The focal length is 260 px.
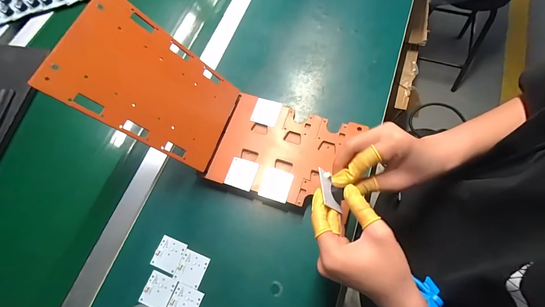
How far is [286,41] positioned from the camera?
56.5 cm

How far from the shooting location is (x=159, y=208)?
0.469 meters

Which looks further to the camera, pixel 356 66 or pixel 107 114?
pixel 356 66

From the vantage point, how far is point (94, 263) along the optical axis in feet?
1.385

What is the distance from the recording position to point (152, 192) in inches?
18.86

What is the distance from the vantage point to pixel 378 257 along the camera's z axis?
24.6 centimetres

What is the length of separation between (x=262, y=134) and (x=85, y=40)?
0.885 feet

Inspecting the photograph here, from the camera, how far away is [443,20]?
1.304 m

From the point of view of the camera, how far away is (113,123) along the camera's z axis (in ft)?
1.113

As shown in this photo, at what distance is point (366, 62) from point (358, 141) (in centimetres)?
31.4

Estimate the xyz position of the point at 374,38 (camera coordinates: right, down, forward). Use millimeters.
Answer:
(213, -240, 552)

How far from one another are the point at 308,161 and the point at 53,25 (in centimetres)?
65.2

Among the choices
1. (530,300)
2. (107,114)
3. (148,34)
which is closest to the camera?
(530,300)

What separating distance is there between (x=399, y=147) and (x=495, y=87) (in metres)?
1.408

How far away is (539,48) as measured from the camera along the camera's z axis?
145.1 cm

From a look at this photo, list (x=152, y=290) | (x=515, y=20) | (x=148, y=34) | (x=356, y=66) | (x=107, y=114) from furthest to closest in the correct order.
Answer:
(x=515, y=20)
(x=356, y=66)
(x=152, y=290)
(x=148, y=34)
(x=107, y=114)

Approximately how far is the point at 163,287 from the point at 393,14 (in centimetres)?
67.7

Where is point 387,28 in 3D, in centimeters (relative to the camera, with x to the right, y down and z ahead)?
(24.3, -26.2, 55.7)

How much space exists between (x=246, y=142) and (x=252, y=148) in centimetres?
1.6

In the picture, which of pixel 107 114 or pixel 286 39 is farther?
pixel 286 39

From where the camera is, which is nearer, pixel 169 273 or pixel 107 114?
pixel 107 114

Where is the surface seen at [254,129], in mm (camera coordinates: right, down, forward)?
(-31, -42, 460)

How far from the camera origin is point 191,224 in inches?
17.77
